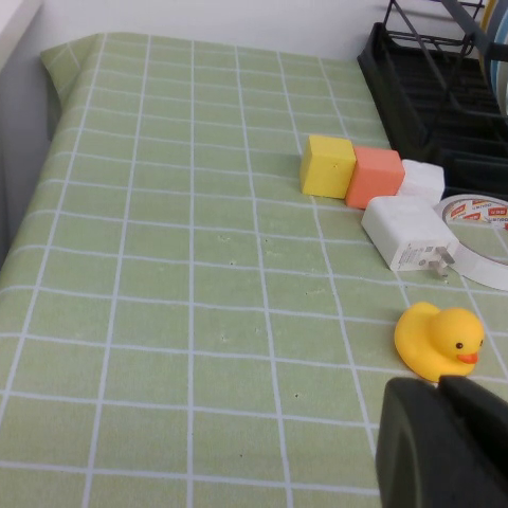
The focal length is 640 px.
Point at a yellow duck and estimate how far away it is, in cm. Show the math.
Location: (437, 343)
Edges: (395, 335), (478, 350)
Apparent span = sqrt((478 - 395)**2 + (350 - 335)**2) = 84 px
Real span ~ 4.9 cm
Distance = focal length * real span / apparent span = 640 * 4.9 / 84 = 37.3 cm
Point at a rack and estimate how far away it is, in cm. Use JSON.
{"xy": [442, 119], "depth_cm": 61.0}
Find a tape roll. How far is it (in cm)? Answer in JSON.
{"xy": [501, 275], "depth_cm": 46.0}
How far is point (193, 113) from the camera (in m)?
0.63
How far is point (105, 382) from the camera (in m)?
0.35
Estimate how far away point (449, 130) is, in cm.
59.0
